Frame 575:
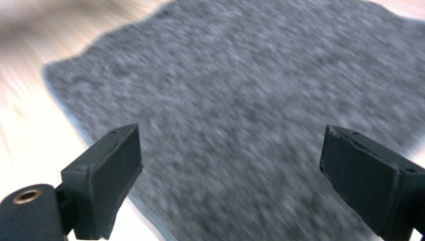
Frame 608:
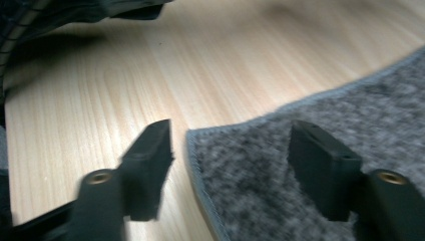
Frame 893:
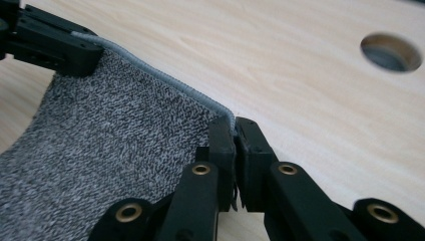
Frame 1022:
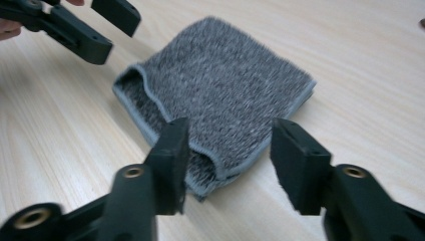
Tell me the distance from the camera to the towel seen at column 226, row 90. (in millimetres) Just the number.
198
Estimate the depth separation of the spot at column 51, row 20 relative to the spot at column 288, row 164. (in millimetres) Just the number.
57
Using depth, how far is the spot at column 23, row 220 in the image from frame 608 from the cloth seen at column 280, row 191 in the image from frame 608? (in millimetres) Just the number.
141
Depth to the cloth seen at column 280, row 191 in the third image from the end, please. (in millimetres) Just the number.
122
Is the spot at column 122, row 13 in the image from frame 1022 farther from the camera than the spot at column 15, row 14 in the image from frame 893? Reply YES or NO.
YES
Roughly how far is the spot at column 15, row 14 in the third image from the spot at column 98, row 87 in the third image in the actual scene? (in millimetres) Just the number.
59
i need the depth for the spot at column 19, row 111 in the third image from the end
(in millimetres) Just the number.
149
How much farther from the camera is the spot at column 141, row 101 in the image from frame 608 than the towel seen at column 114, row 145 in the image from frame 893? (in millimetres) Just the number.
21
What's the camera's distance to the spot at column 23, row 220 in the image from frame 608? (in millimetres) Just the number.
118
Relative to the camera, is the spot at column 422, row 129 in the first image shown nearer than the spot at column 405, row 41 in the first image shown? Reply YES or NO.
YES
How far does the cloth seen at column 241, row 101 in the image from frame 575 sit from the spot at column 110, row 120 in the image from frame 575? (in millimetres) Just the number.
104
